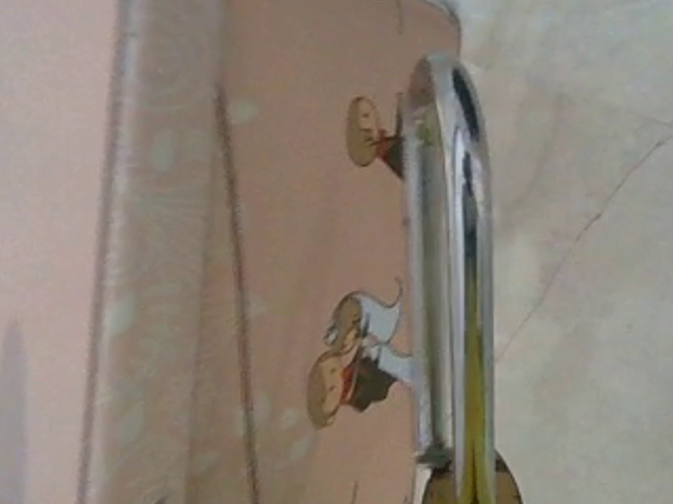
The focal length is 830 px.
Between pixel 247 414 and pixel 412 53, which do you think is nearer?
pixel 247 414

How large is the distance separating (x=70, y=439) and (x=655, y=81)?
11.8 cm

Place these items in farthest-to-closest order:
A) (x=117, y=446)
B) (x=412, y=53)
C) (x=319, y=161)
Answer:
(x=412, y=53) → (x=319, y=161) → (x=117, y=446)

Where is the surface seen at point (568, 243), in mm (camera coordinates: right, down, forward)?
(47, -2, 163)

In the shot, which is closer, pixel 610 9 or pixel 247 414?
pixel 247 414

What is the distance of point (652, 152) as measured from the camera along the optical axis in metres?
0.152

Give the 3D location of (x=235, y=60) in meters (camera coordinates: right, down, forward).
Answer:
(-0.015, -0.028, 0.127)

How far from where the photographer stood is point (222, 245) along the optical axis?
12.7 cm

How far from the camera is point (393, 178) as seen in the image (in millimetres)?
161

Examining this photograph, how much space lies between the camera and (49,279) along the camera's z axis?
0.122m

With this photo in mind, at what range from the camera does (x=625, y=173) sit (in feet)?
0.511

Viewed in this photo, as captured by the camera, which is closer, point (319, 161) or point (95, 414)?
point (95, 414)

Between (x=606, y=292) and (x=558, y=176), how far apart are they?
26mm

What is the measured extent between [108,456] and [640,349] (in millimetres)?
96

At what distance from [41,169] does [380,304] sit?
67 millimetres

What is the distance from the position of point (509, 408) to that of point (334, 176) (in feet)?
0.206

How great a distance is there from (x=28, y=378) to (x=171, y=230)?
0.030m

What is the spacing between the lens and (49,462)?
0.397ft

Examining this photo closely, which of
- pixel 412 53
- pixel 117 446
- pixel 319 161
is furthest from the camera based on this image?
pixel 412 53

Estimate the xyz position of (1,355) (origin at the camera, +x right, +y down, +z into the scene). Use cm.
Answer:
(-4.8, 1.5, 12.9)

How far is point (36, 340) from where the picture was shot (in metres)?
0.123

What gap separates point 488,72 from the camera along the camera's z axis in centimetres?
17.5

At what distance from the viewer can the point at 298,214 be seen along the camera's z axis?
140 millimetres
